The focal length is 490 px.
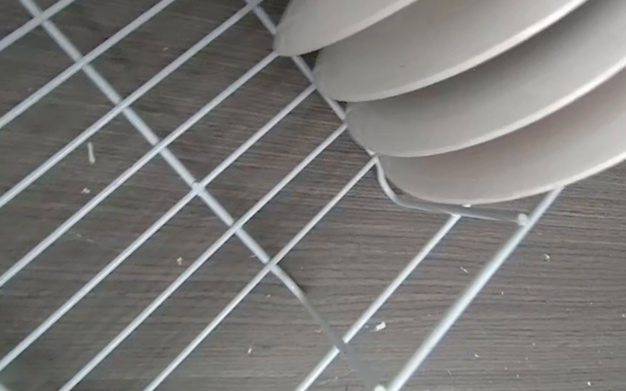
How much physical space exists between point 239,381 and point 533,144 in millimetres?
192

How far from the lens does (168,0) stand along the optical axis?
272 mm

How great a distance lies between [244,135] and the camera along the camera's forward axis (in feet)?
0.902

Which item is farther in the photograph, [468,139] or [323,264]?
[323,264]

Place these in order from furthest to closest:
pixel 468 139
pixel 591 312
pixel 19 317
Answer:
1. pixel 591 312
2. pixel 19 317
3. pixel 468 139

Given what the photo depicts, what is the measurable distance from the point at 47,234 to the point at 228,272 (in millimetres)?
85

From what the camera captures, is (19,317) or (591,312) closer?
(19,317)

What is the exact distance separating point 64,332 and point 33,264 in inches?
1.32

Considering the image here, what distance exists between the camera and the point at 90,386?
26.2 cm

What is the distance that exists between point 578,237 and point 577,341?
65mm

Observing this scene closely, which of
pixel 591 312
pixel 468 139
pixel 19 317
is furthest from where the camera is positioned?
pixel 591 312

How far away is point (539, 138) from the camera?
0.158 metres

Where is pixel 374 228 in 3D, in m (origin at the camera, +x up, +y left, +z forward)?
(-0.017, -0.039, 0.286)

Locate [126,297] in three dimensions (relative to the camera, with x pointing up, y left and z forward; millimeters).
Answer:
(-46, 88, 265)

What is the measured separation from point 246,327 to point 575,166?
186mm

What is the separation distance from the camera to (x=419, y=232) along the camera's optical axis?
291 millimetres

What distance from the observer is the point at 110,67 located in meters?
0.269

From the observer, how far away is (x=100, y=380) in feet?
0.863

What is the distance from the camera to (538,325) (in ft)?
0.986

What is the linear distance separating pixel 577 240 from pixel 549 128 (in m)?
0.187

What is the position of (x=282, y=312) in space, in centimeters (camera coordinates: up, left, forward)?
(-5.9, 1.3, 27.6)

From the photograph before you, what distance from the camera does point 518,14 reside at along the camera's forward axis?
14.6cm
